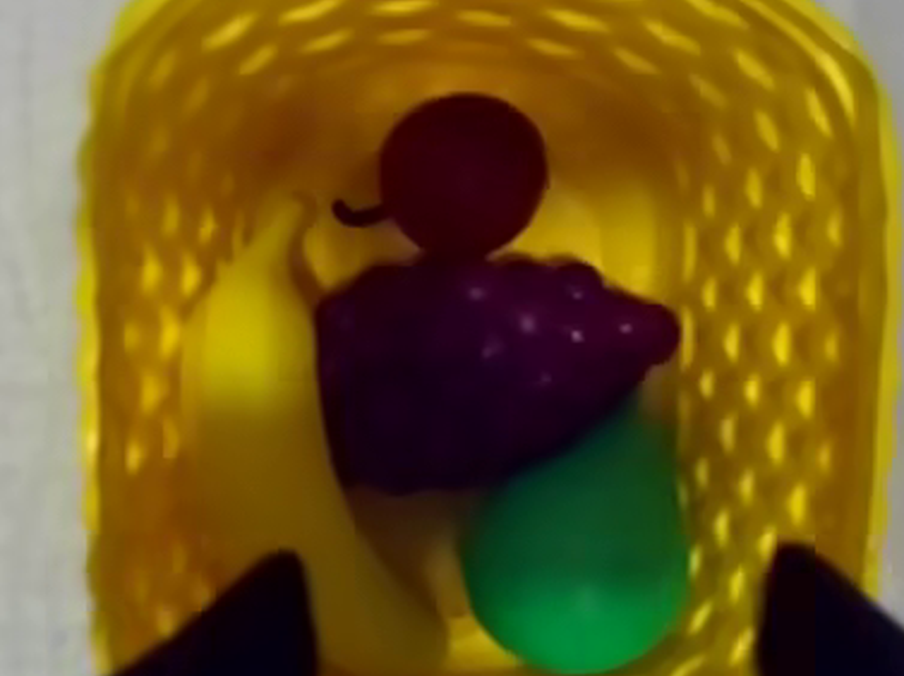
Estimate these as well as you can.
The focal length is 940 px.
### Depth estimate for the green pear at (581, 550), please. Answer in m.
about 0.234 m

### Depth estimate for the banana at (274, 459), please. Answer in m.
about 0.211 m

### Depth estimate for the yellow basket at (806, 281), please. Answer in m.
about 0.236 m

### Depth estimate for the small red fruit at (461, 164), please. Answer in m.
about 0.240 m

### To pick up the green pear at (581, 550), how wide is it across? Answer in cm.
about 6.3 cm

